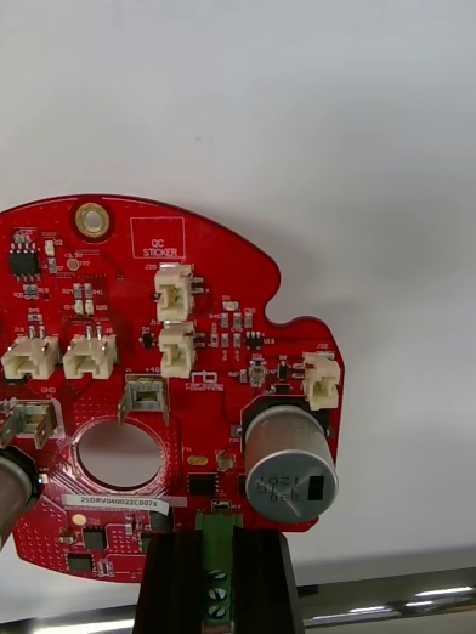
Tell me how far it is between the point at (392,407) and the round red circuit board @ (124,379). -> around 7.6 centimeters
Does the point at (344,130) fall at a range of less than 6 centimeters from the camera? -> no
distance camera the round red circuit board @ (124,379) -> around 9.7 centimeters
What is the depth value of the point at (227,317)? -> around 9.4 centimeters
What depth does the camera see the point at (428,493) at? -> around 14.6 centimeters
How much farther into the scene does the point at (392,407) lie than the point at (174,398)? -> around 3.3 centimeters
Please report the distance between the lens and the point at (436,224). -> around 11.4 centimeters
